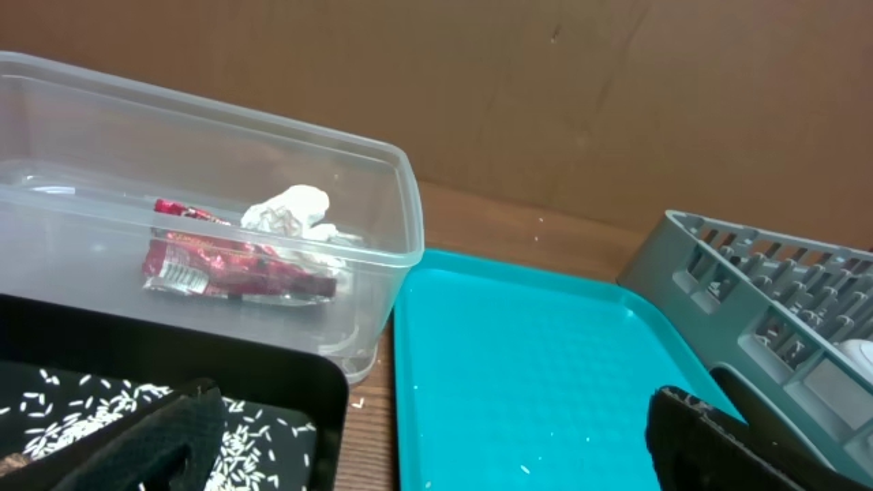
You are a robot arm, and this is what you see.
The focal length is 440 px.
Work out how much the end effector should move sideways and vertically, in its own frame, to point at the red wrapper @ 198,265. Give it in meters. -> The alignment correction needed for the red wrapper @ 198,265 in the gripper's own frame is 0.127 meters to the left and 0.040 meters down.
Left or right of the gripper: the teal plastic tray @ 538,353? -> Right, I think.
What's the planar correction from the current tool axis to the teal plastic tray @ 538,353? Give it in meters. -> Move 0.087 meters to the right and 0.180 meters down.
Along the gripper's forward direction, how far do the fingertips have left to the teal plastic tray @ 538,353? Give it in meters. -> Still 0.234 meters.
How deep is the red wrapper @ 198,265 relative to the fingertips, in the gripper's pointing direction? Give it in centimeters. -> 13.5 centimeters more.
